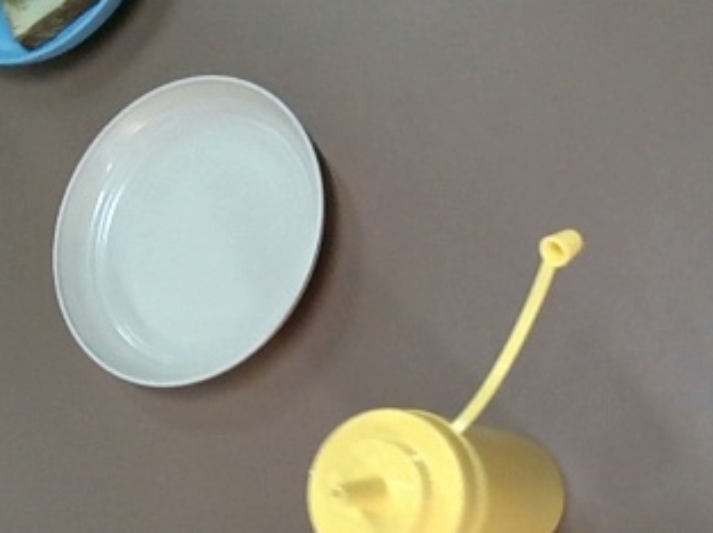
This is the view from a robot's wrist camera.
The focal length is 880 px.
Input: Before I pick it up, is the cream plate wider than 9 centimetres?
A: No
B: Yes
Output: B
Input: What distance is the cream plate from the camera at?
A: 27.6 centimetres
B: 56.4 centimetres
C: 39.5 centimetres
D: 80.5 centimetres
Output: B
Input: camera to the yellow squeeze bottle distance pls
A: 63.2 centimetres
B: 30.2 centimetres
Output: B
